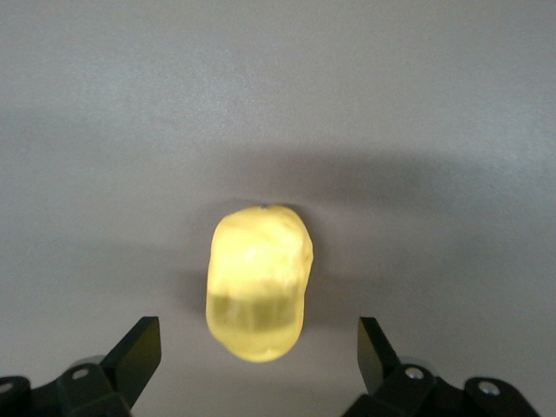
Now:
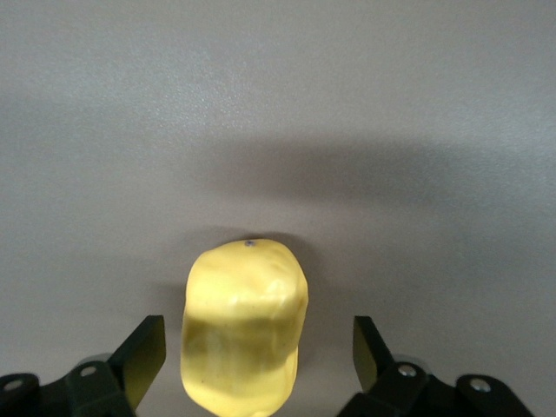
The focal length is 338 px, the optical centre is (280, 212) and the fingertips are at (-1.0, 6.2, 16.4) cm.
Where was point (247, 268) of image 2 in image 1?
[262, 226]
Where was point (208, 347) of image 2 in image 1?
[230, 293]
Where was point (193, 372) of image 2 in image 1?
[217, 314]
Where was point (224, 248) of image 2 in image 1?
[243, 211]
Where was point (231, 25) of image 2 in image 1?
[249, 28]
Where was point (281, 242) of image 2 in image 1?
[291, 210]
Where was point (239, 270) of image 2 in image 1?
[256, 227]
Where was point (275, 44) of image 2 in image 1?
[286, 44]
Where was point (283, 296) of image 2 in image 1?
[292, 249]
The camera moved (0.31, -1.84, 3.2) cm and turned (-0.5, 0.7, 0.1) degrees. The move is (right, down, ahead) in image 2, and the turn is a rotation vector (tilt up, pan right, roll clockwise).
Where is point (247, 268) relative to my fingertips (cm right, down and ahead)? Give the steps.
Match in image 1: (262, 226)
Lens distortion: small
Corrected for the turn = (262, 226) rotated by (0.5, -0.7, -0.1) degrees = (258, 223)
Disparity in y = 223 − 268 = -45 px
Pixels from centre = 223 − 212 = 11 px
Depth = (focal length × move down − pixels from centre × move ahead) ÷ disparity = (338 × (-1.84) − 11 × 3.2) ÷ (-45) = (-621.92 − 35.2) ÷ (-45) = -657.12 ÷ (-45) = 14.6 cm
Right of the camera = (x − centre x) × depth ÷ focal length = (247 − 280) × 14.6 ÷ 338 = -1.4 cm
Down from the camera = (y − centre y) × depth ÷ focal length = (268 − 212) × 14.6 ÷ 338 = 2.4 cm
From the fingertips = (right, down, depth) − fingertips = (-1.4, 2.4, 14.6) − (-1.0, 6.2, 16.4) = (-0.4, -3.8, -1.8) cm
Between the fingers? no
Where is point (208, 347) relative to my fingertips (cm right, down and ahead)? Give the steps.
Match in image 1: (230, 293)
Lens distortion: small
Corrected for the turn = (230, 293) rotated by (0.5, -0.7, -0.1) degrees = (226, 290)
Disparity in y = 290 − 347 = -57 px
Pixels from centre = 290 − 212 = 78 px
Depth = (focal length × move down − pixels from centre × move ahead) ÷ disparity = (338 × (-1.84) − 78 × 3.2) ÷ (-57) = (-621.92 − 249.6) ÷ (-57) = -871.52 ÷ (-57) = 15.3 cm
Right of the camera = (x − centre x) × depth ÷ focal length = (208 − 280) × 15.3 ÷ 338 = -3.3 cm
Down from the camera = (y − centre y) × depth ÷ focal length = (347 − 212) × 15.3 ÷ 338 = 6.1 cm
From the fingertips = (right, down, depth) − fingertips = (-3.3, 6.1, 15.3) − (-1.0, 6.2, 16.4) = (-2.3, -0.1, -1.1) cm
Between the fingers? maybe
